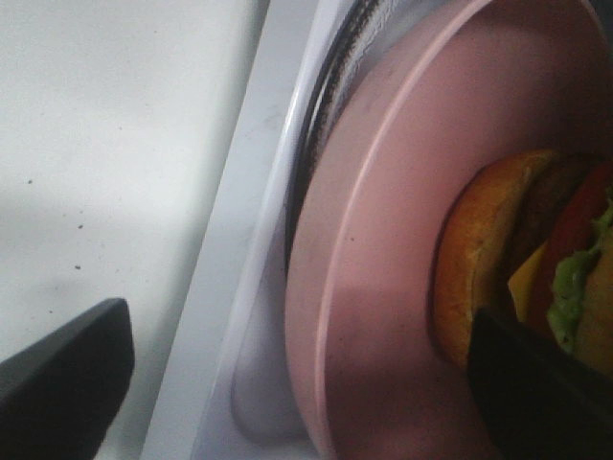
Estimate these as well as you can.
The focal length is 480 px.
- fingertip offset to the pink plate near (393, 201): right 3.4 cm / up 1.0 cm / forward 7.2 cm
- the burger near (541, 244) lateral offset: right 8.5 cm
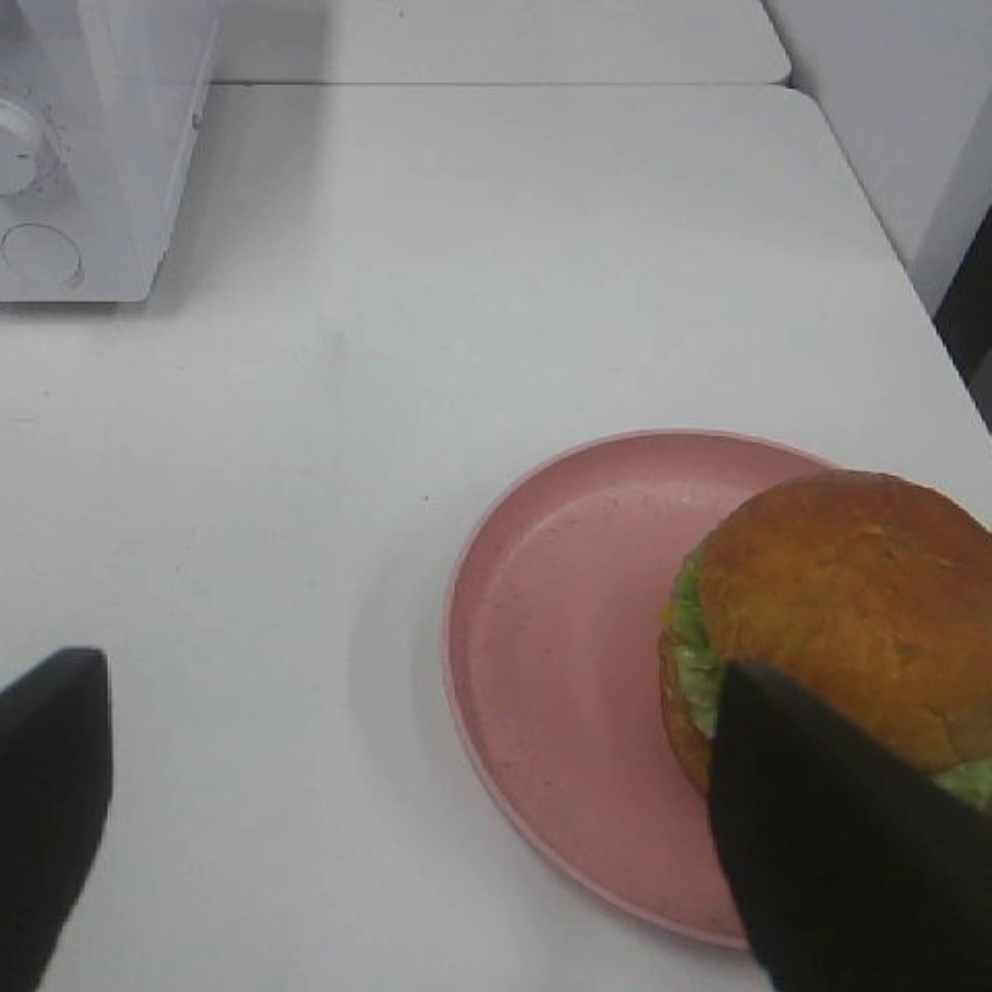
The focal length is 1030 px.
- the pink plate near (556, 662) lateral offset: right 5.5 cm
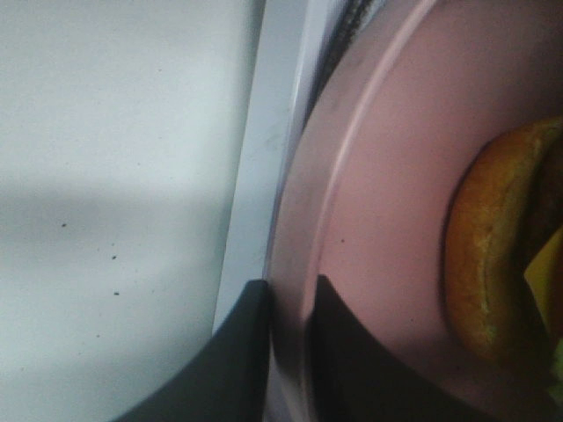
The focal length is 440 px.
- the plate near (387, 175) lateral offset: right 3.4 cm
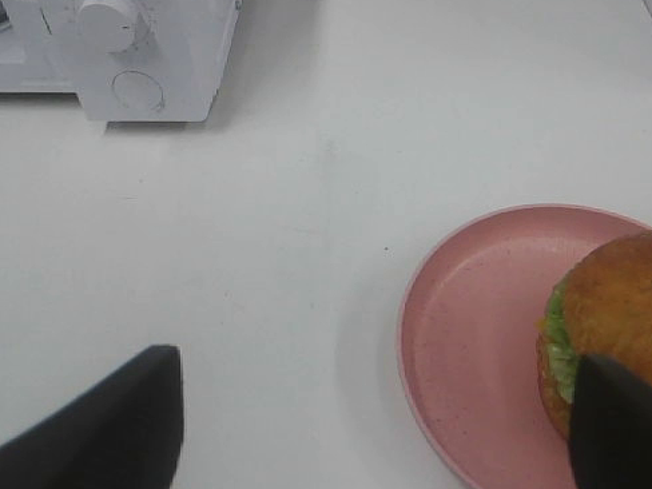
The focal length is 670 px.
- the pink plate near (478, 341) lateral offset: right 6.1 cm
